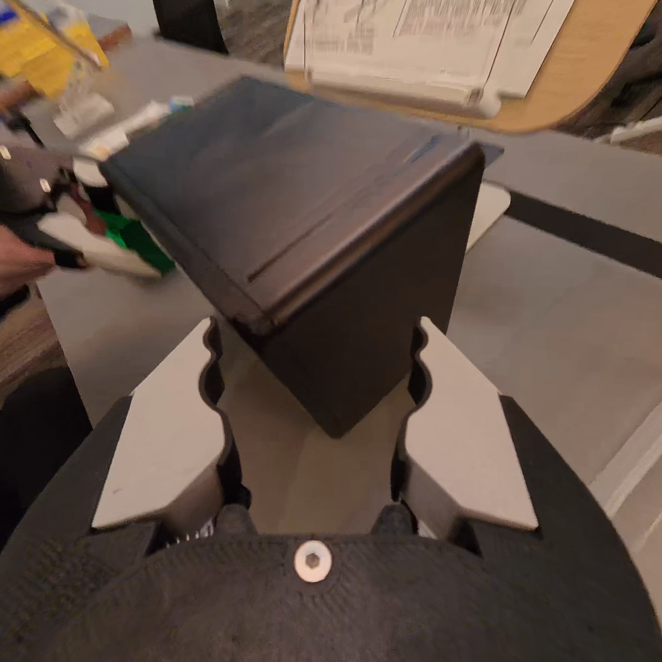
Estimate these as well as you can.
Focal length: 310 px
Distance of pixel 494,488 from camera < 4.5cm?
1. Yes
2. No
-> 2
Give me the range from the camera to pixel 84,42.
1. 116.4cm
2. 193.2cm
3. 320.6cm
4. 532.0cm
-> 1
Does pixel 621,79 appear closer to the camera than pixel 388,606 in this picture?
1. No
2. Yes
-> 1
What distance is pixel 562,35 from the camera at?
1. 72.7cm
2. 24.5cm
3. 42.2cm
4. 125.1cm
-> 2
